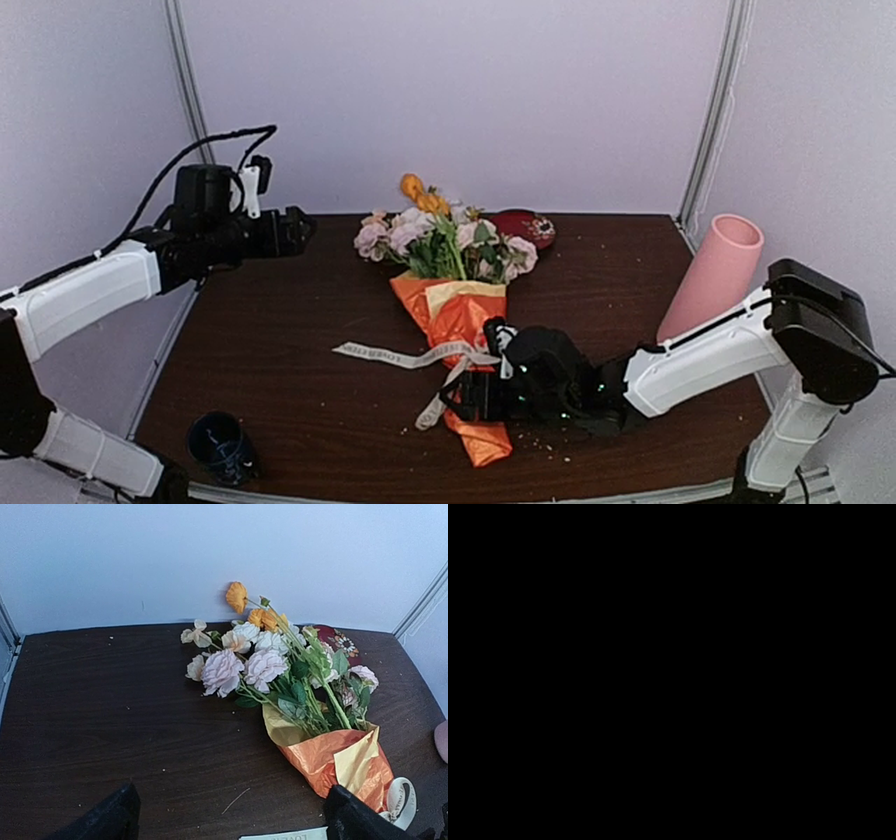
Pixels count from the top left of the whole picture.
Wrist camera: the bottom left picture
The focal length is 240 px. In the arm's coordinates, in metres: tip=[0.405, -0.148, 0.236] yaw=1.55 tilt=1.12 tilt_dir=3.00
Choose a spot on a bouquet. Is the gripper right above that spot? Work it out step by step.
Bouquet: at (294, 715)
Spot straight below the gripper: (190, 824)
Gap right in the image ≈ 0.142 m
Gap up in the image ≈ 0.161 m
Image right, in the arm's axes = (cos(yaw), sin(yaw)) = (cos(1.55), sin(1.55)) = (0.021, 1.000)
Image up, in the arm's axes = (-sin(yaw), cos(yaw)) = (-1.000, 0.021)
Move = gap right · image right + gap up · image up = 0.142 · (0.021, 1.000) + 0.161 · (-1.000, 0.021) = (-0.158, 0.145) m
Target = tip + move = (0.405, -0.148) + (-0.158, 0.145) = (0.247, -0.003) m
Distance to move = √((-0.158)² + 0.145²) = 0.214 m
Lined up (within 0.02 m)? 0.214 ≥ 0.02, so no
